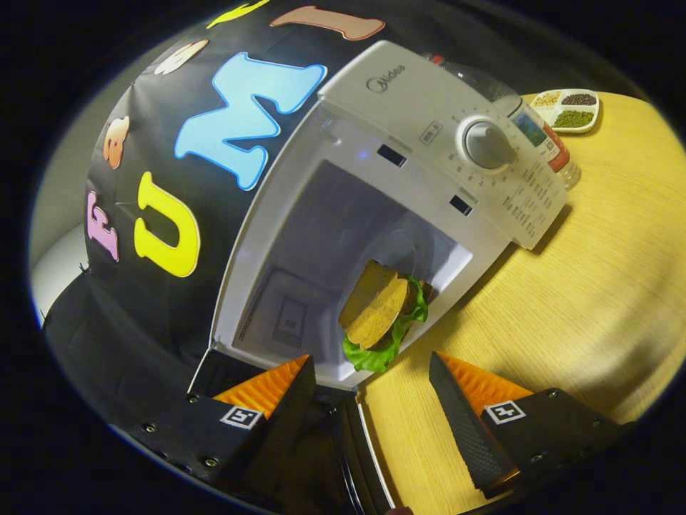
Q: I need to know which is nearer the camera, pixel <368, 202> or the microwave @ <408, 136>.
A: microwave @ <408, 136>
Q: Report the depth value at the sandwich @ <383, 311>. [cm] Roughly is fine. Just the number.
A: 20
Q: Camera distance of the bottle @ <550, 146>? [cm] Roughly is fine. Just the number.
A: 12
